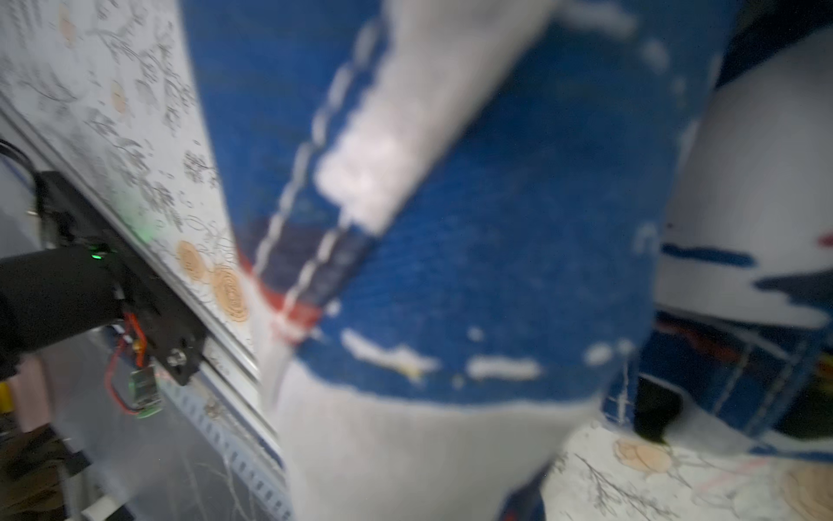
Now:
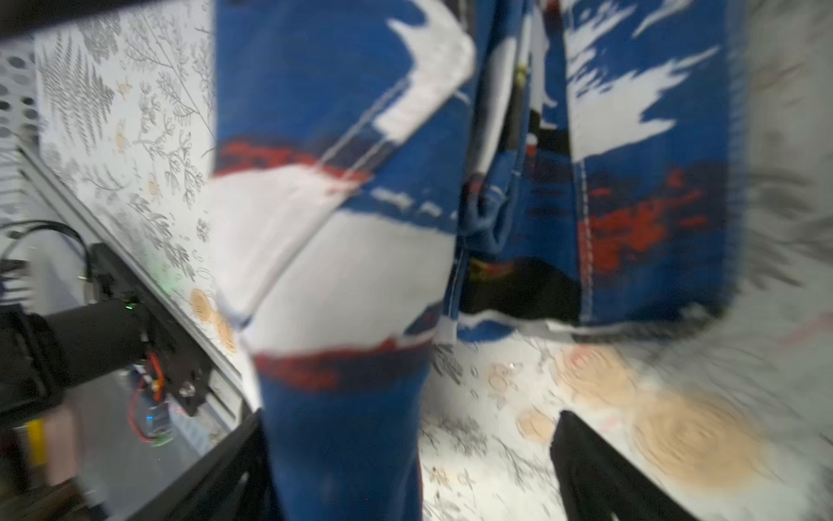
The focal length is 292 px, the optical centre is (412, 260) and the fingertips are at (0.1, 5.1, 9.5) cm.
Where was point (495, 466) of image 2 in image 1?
[572, 485]
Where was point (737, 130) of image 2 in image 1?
out of view
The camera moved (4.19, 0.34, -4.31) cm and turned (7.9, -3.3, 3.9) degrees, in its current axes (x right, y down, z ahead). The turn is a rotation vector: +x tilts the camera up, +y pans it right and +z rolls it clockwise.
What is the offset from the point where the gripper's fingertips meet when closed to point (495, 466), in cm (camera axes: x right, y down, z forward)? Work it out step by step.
Same point in image 1: (572, 485)
Lens distortion: small
With the camera's turn undone = (572, 485) rotated by (-7.9, 3.3, -3.9) degrees = (637, 554)
Parallax in x = 637 - 495 = 142 px
Pixels from centre = 637 - 412 = 225 px
Depth = (focal length × move right - pixels from centre × move ahead) / parallax = (292 × 4.19 - 225 × (-4.31)) / 142 = (1223.48 - (-969.75)) / 142 = 2193.23 / 142 = 15.4 cm
Right of the camera ≈ 4.4 cm
Down from the camera ≈ 10.1 cm
From the fingertips = (right, down, depth) - fingertips = (4.4, 10.1, 15.4) - (0.1, 5.1, 9.5) = (4.3, 5.0, 5.9) cm
Between the fingers? no
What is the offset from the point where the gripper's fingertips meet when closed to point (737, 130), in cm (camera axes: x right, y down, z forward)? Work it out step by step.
Same point in image 1: out of view, so can't triangulate
Estimated depth ≈ 9.4 cm
Right of the camera ≈ 10.5 cm
Down from the camera ≈ -3.9 cm
From the fingertips = (right, down, depth) - fingertips = (10.5, -3.9, 9.4) - (0.1, 5.1, 9.5) = (10.4, -9.0, -0.1) cm
Between the fingers? no
